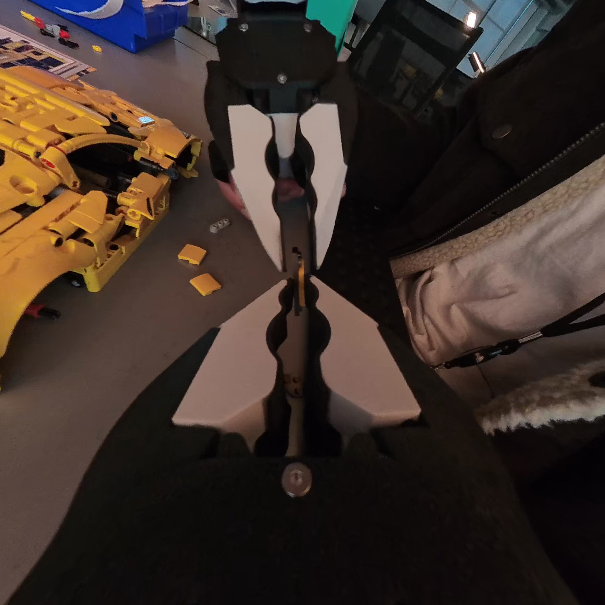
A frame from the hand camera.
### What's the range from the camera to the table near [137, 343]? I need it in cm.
15.5 cm

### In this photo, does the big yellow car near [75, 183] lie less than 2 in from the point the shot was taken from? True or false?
False

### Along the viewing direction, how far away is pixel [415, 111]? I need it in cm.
99.9 cm

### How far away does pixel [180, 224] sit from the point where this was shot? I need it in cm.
22.4 cm

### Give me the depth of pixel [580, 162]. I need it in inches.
7.9 in

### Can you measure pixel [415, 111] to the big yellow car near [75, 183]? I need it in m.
1.235 m

